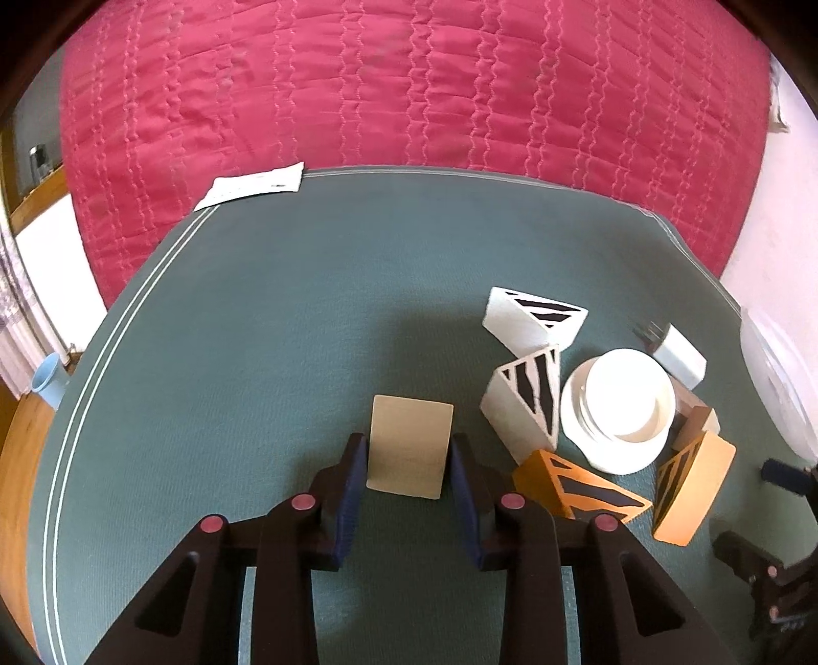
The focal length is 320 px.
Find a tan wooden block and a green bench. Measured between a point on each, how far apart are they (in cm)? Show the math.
Tan wooden block: at (410, 446), depth ≈ 11.4 cm
Green bench: at (307, 307), depth ≈ 19.3 cm
Difference across the image ≈ 9.3 cm
Depth difference = 19.3 − 11.4 = 7.9 cm
Distance = √(difference across the image² + depth difference²) = √(9.3² + 7.9²) = 12.2 cm
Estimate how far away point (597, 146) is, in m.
0.393
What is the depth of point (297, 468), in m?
0.127
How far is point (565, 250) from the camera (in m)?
0.270
